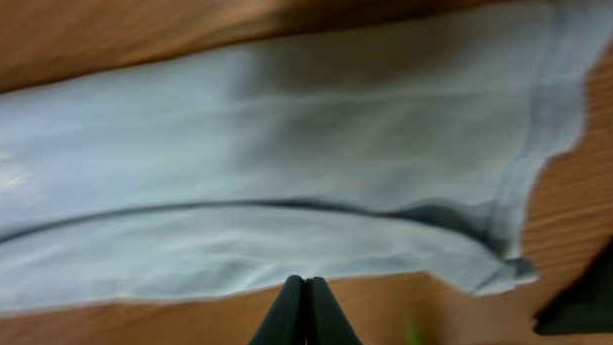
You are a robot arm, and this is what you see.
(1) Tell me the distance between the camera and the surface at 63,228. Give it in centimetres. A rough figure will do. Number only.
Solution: 20
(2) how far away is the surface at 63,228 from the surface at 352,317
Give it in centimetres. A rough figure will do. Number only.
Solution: 21
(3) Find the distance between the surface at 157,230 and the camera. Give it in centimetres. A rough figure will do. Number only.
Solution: 20
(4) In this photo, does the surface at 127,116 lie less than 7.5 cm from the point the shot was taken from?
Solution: no
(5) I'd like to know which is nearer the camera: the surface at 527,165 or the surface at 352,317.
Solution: surface at 527,165
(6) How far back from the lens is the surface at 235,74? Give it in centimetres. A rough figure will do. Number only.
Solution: 13
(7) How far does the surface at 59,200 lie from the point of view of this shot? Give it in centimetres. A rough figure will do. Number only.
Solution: 19
